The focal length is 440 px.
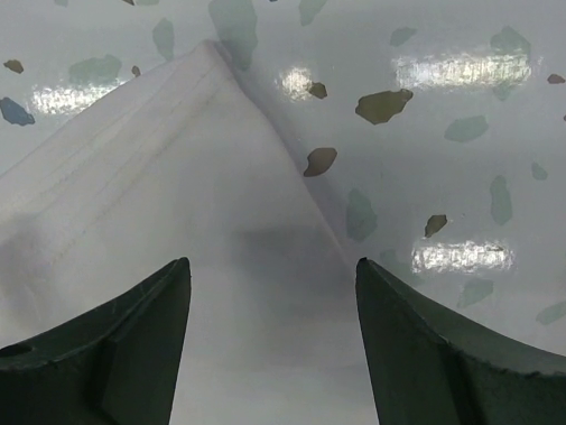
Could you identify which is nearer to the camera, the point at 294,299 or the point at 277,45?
the point at 277,45

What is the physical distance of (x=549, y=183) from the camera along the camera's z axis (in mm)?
153

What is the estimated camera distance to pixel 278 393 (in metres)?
0.192

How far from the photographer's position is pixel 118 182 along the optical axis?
175mm

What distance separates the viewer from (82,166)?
175mm

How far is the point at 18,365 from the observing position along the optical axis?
59mm

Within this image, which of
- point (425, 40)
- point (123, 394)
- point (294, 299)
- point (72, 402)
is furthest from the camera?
point (294, 299)

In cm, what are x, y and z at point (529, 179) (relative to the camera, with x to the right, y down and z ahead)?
(8.6, -1.1, 15.4)

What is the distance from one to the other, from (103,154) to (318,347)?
0.384ft

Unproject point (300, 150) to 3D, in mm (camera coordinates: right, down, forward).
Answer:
(6, -22, 162)

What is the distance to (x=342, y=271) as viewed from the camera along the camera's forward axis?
172 mm

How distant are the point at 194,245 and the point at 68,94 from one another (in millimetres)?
75

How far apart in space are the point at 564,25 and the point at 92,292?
203 mm

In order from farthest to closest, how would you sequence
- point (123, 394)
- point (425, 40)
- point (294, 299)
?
point (294, 299) > point (425, 40) > point (123, 394)

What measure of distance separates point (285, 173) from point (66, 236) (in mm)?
98

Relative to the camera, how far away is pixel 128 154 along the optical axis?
17.1 cm

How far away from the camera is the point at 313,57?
15.2 centimetres

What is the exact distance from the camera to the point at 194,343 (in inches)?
7.52

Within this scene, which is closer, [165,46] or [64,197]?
[165,46]

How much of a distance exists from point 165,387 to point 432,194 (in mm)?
109

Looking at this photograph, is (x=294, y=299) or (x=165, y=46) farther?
(x=294, y=299)

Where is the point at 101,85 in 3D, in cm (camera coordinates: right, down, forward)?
(-6.8, -4.8, 16.5)

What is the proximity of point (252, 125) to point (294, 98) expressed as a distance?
18mm
